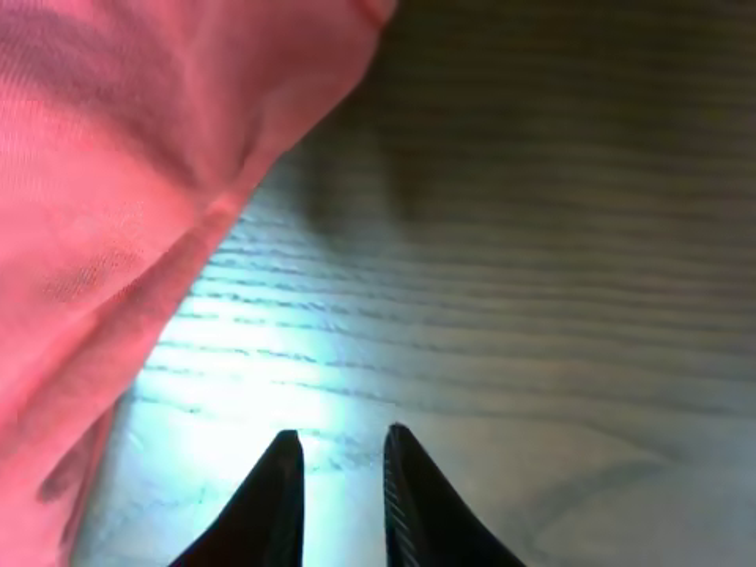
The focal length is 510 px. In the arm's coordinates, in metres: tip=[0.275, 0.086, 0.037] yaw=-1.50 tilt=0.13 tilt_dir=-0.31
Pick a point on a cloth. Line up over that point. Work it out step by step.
Cloth: pixel (70, 128)
Spot straight below the gripper: (332, 351)
Offset right in the picture ~ -0.057 m
Offset up in the picture ~ 0.060 m
Picture right, in the arm's axes = (cos(yaw), sin(yaw)) = (cos(-1.50), sin(-1.50)) = (0.071, -0.997)
Picture up, in the arm's axes = (-sin(yaw), cos(yaw)) = (0.997, 0.071)
Move = offset right * picture right + offset up * picture up = -0.057 * (0.071, -0.997) + 0.060 * (0.997, 0.071) = (0.056, 0.061) m
Goal = tip + move = (0.275, 0.086) + (0.056, 0.061) = (0.331, 0.147) m
Distance to move = sqrt(0.056**2 + 0.061**2) = 0.083 m
Lined up before the move (within 0.02 m)? 0.083 >= 0.02, so no
